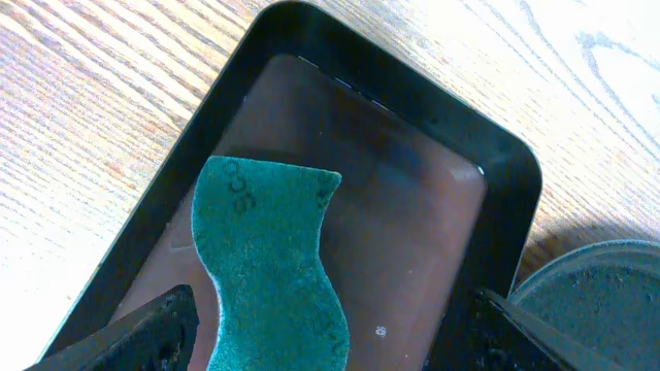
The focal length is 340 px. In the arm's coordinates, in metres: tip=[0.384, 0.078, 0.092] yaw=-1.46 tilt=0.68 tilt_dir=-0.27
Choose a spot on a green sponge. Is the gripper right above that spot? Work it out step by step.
Green sponge: at (270, 257)
Where the gripper would land: (286, 278)
Error right in the image ≈ -0.008 m
Error up in the image ≈ 0.010 m
Image right, in the arm's axes = (cos(yaw), sin(yaw)) = (cos(-1.46), sin(-1.46)) = (0.111, -0.994)
Image up, in the arm's axes = (-sin(yaw), cos(yaw)) = (0.994, 0.111)
Move = error right * image right + error up * image up = -0.008 * (0.111, -0.994) + 0.010 * (0.994, 0.111) = (0.009, 0.009) m
Goal = tip + move = (0.384, 0.078) + (0.009, 0.009) = (0.393, 0.087) m
Length of the move = sqrt(0.009^2 + 0.009^2) = 0.013 m
Lined up (within 0.02 m)? 0.013 < 0.02, so yes
